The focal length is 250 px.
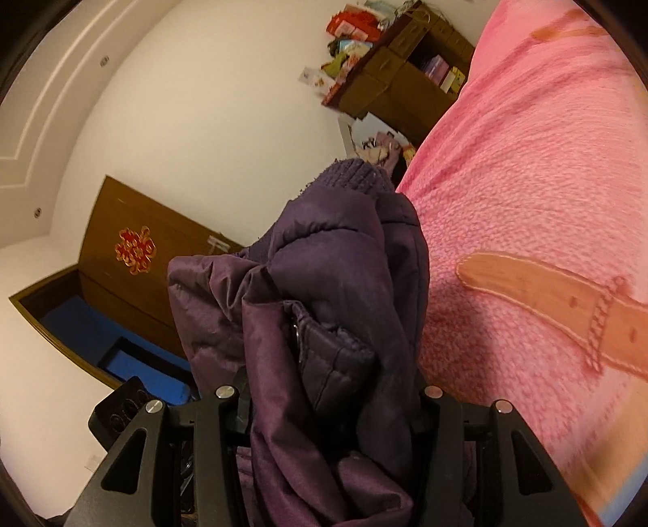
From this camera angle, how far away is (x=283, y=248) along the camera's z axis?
100 millimetres

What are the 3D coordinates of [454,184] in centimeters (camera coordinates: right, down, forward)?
(14.6, -10.7, 24.4)

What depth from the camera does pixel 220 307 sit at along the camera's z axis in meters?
0.111

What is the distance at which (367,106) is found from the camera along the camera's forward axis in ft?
4.001

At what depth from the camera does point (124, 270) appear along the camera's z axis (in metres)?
1.316

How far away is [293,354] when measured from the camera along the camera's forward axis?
8.4 cm

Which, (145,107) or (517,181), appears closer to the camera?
(517,181)

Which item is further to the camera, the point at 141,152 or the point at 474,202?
the point at 141,152

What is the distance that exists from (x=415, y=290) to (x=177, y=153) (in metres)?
1.764

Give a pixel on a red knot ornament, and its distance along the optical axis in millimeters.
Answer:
(136, 249), 1309 millimeters

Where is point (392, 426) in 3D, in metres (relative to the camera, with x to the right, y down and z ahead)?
(0.021, 0.046, 0.067)

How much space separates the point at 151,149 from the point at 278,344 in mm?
1850

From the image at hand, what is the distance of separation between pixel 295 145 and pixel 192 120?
0.738m

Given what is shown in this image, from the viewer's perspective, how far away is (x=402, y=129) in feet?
4.187

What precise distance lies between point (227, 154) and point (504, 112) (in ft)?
5.171

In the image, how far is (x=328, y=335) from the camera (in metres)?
0.077

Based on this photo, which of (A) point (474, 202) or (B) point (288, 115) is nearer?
(A) point (474, 202)

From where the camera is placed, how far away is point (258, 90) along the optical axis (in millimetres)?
1281
